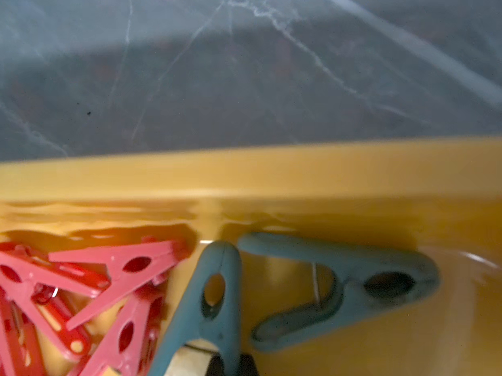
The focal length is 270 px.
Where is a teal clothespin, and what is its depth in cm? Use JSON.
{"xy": [199, 320], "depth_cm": 8.9}
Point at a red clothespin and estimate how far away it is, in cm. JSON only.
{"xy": [3, 328], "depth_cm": 10.8}
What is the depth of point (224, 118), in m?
0.102
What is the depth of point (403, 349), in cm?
8.7
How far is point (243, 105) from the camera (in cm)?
10.1
